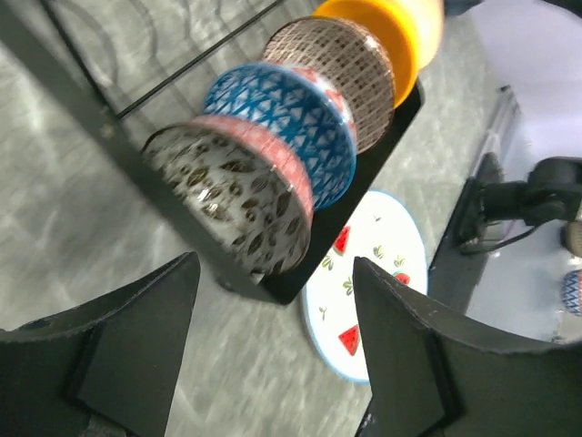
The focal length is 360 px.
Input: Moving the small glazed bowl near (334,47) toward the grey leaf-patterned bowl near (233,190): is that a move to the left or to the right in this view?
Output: left
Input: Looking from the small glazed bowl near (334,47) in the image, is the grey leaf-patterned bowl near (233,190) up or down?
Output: down
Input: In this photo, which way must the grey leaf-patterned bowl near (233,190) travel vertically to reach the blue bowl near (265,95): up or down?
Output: up
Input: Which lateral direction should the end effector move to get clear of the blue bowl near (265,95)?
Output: right
